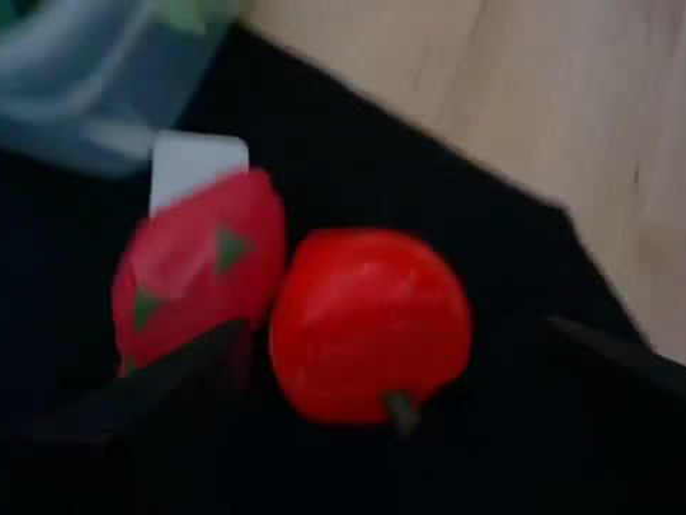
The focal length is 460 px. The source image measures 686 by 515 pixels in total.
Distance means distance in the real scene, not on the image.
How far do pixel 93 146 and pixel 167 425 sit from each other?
0.409 feet

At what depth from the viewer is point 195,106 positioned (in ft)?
0.661

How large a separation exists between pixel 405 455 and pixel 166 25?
166 mm

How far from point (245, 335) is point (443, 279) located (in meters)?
0.057

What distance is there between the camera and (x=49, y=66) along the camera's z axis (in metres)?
0.116

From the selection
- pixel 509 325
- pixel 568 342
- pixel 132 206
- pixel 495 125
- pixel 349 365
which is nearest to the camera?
pixel 568 342

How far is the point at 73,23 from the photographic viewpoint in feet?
0.372

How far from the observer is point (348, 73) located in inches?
8.33

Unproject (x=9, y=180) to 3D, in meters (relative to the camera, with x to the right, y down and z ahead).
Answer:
(-0.133, -0.031, 0.187)

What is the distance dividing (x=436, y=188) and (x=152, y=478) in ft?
0.491

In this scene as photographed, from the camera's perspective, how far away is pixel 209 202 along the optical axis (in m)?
0.138

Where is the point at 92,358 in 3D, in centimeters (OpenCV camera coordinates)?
(-8.6, 3.5, 16.1)

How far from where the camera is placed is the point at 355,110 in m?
0.201

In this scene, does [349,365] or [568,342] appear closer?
[568,342]

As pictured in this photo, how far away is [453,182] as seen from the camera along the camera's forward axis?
0.188 meters

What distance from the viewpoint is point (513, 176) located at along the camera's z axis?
0.193 meters

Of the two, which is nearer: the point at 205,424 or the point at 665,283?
the point at 205,424

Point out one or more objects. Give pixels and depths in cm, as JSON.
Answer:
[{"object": "tupperware", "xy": [53, 86], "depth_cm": 12.5}, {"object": "round red tomato", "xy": [370, 325], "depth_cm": 11.8}, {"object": "strawberry", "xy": [196, 269], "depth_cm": 12.8}]
